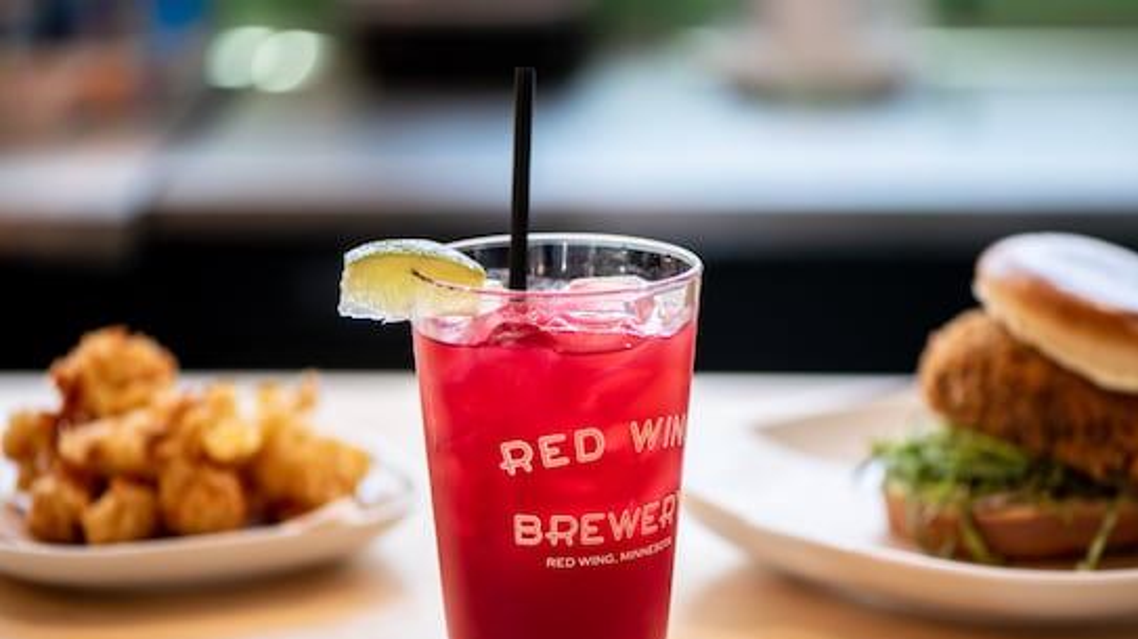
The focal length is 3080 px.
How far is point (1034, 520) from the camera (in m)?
1.071
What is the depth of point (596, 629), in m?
0.903
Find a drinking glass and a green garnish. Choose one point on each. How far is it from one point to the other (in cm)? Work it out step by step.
Drinking glass: at (558, 489), depth ~ 89.0 cm
Green garnish: at (981, 480), depth ~ 110.1 cm
Offset across the image ~ 14.7 cm
Depth offset = 110.1 - 89.0 = 21.1 cm
Distance = sqrt(offset across the image**2 + depth offset**2) = sqrt(14.7**2 + 21.1**2) = 25.7 cm
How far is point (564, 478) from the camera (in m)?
0.890
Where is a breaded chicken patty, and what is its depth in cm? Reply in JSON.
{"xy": [1078, 415], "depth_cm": 109.5}
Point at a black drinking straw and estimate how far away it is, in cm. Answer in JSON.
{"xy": [520, 179], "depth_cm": 88.2}
